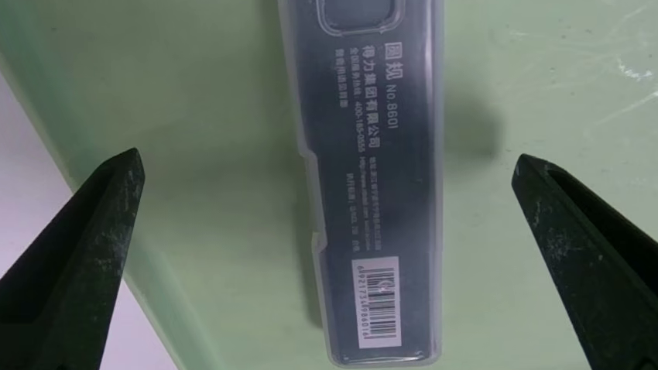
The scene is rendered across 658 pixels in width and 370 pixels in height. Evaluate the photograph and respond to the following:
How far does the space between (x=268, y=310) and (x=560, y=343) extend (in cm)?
9.9

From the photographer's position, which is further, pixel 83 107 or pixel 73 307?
pixel 83 107

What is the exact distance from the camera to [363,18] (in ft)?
0.36

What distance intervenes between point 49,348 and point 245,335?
11.0 cm

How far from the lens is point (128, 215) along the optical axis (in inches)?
4.27

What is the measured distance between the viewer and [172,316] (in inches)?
6.57

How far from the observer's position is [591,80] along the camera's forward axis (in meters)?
0.13

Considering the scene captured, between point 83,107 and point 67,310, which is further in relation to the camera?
point 83,107

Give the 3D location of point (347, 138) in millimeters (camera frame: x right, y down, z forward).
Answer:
(4, -12, 124)

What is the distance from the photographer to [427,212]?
0.13m

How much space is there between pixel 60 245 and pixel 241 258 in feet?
0.25

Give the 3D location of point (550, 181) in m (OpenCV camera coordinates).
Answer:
(0.047, -0.001, 0.110)

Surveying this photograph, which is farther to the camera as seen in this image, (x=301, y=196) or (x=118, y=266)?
(x=301, y=196)

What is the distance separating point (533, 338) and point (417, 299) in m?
0.05

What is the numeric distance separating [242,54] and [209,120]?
0.02m

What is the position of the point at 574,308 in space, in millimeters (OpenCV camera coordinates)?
(48, 25, 102)

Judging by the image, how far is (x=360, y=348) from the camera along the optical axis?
0.16m

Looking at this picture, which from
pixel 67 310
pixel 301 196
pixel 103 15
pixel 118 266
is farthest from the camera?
pixel 301 196

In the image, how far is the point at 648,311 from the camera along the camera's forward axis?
79mm

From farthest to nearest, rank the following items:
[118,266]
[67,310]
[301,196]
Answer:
[301,196]
[118,266]
[67,310]

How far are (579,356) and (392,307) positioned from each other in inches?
2.97

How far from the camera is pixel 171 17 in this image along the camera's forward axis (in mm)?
124

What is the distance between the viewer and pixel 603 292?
0.299 feet
